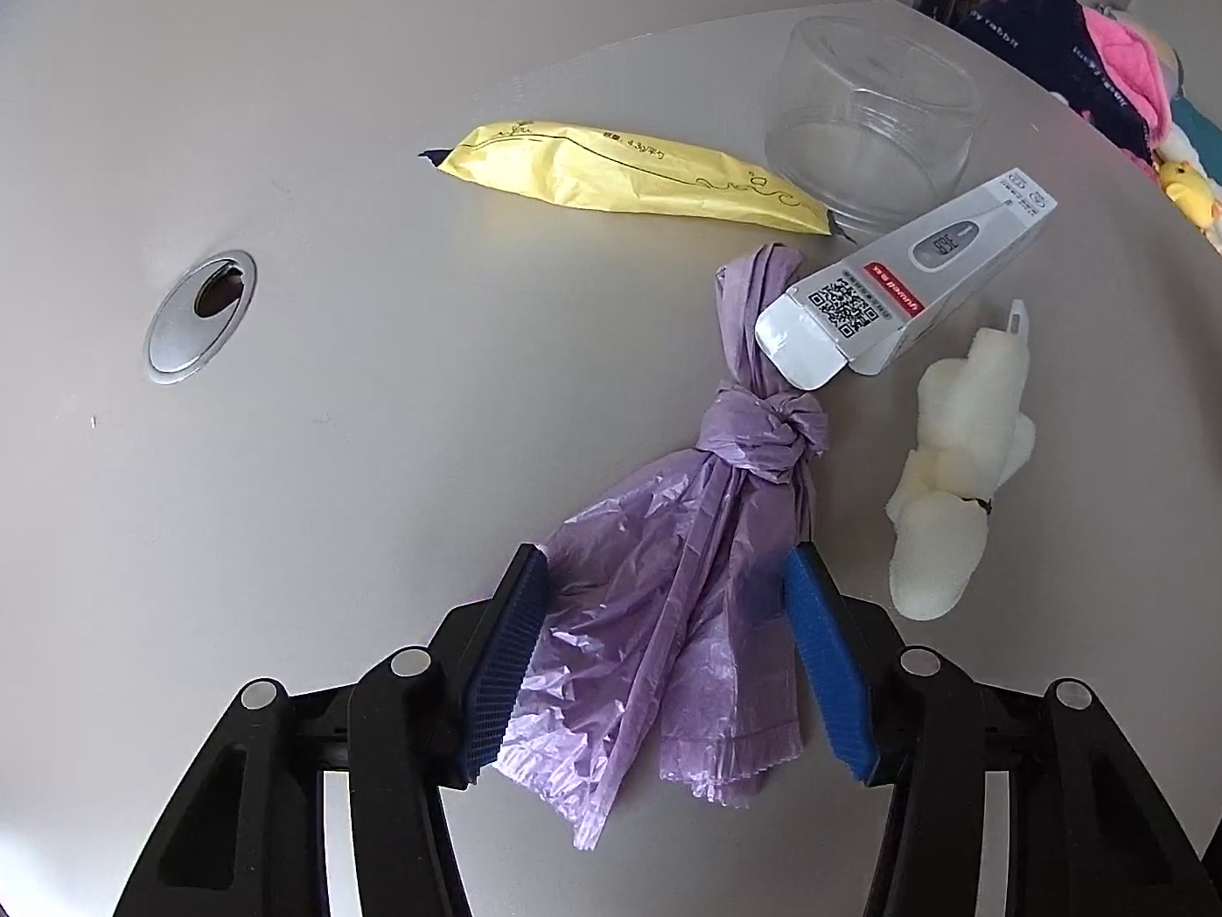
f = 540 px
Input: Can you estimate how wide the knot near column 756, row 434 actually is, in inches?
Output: 1.3 in
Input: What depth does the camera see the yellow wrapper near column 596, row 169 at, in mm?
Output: 159 mm
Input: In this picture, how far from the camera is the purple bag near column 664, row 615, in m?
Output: 0.118 m
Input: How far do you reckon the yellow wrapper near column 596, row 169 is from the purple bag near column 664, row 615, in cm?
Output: 13.6 cm
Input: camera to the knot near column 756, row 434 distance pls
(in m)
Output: 0.134 m
